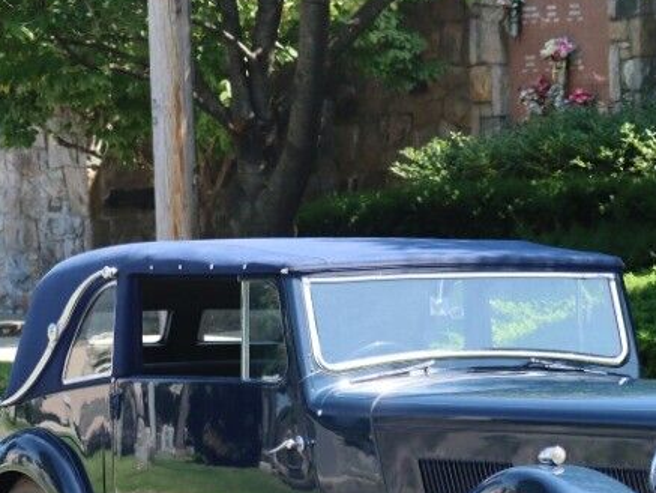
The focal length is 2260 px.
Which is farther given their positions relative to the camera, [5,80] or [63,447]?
[5,80]

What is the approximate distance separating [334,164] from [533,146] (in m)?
5.68

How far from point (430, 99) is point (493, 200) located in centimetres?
556

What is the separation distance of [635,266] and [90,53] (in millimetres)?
4216

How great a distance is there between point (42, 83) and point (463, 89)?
26.1 feet

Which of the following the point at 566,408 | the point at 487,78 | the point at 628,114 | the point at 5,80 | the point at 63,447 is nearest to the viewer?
the point at 566,408

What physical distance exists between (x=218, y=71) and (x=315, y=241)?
8.59 m

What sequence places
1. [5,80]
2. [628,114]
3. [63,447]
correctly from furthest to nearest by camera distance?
1. [628,114]
2. [5,80]
3. [63,447]

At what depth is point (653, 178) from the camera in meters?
17.1

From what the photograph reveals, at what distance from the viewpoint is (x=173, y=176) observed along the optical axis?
13126 millimetres

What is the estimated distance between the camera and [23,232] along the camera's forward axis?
25888mm

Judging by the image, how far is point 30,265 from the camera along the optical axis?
84.5ft

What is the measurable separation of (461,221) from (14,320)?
7.94 metres

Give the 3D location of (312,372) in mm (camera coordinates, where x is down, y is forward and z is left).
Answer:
(446, 8066, 54)

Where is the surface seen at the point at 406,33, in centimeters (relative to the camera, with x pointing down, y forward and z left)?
(-210, 2244, -77)

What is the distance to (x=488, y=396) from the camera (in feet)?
25.0

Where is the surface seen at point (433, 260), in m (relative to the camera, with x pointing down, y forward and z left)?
(0.05, 8.40, -0.39)

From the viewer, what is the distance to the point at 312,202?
20292 mm

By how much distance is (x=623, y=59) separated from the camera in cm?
2031

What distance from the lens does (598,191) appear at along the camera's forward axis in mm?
17256

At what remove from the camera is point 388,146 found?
2371 cm

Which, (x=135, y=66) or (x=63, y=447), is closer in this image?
(x=63, y=447)

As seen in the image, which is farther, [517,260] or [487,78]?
[487,78]
